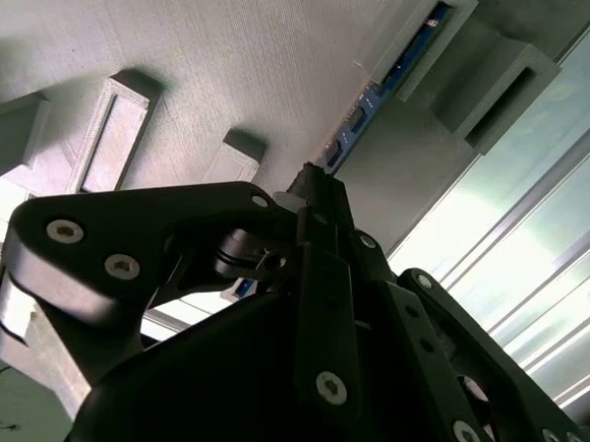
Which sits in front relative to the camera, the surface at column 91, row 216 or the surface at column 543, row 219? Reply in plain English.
Closer: the surface at column 91, row 216
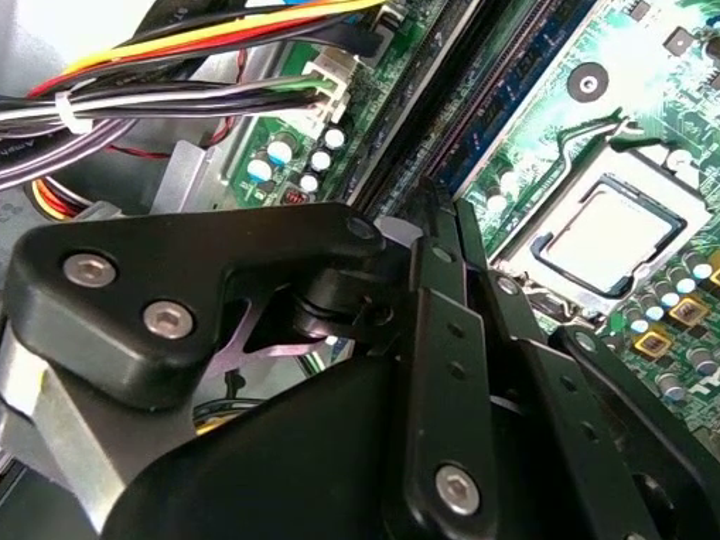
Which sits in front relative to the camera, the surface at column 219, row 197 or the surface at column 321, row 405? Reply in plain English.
Closer: the surface at column 321, row 405
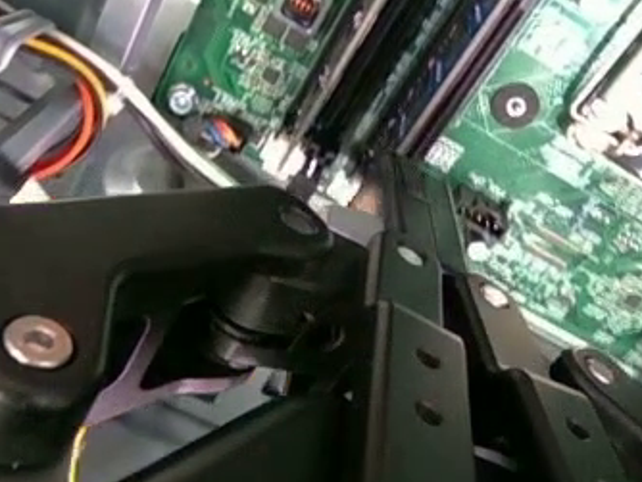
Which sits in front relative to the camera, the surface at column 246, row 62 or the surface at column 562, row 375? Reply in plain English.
Closer: the surface at column 562, row 375
